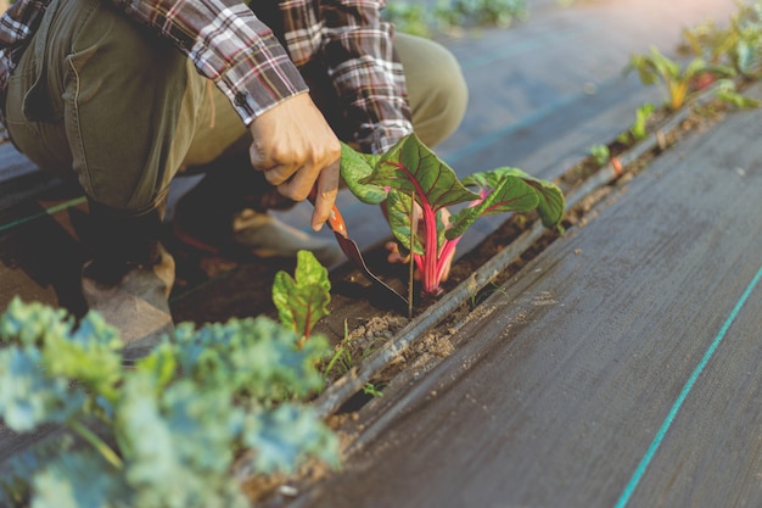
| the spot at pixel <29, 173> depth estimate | 1.677 m. |
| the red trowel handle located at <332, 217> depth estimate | 1.344 m. |
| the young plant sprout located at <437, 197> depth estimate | 1.282 m. |
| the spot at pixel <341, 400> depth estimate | 1.155 m. |
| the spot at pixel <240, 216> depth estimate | 1.806 m. |
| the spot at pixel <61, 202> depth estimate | 1.642 m. |
